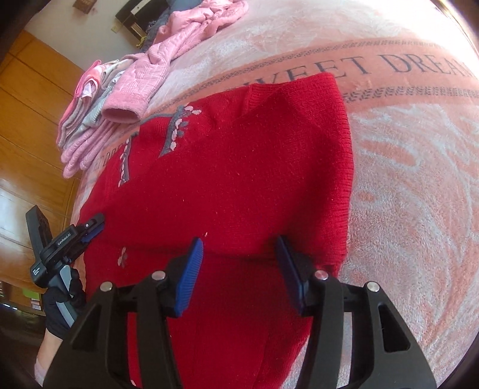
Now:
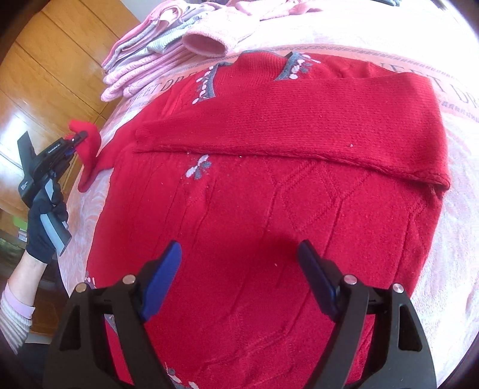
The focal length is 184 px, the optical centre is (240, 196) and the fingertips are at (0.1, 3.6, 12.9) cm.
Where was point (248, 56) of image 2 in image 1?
[143, 128]
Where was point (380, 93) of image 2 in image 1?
[248, 139]
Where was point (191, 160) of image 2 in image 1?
[118, 250]
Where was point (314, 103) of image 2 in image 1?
[181, 182]
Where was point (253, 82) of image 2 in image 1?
[149, 158]
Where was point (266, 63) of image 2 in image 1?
[155, 133]
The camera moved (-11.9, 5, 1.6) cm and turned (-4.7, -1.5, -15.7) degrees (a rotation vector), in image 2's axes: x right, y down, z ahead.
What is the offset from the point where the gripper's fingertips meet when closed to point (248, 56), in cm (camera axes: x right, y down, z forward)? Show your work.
In image 1: (143, 128)
Lens distortion: too large to triangulate
Depth ≈ 21.8 cm
Right of the camera ≈ 1.2 cm
Down from the camera ≈ -21.1 cm
Offset = (right, down, depth) - fingertips = (1.2, -21.1, 21.8) - (0.1, 3.6, 12.9) = (1.1, -24.7, 8.9) cm
If I closed now, would that point be between the fingertips? no
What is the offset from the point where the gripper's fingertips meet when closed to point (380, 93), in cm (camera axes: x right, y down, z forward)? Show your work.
In image 1: (248, 139)
Lens distortion: too large to triangulate
Depth ≈ 12.4 cm
Right of the camera ≈ 14.3 cm
Down from the camera ≈ -10.5 cm
Offset = (right, down, depth) - fingertips = (14.3, -10.5, 12.4) - (0.1, 3.6, 12.9) = (14.2, -14.1, -0.5) cm
If I closed now, would that point be between the fingertips? no
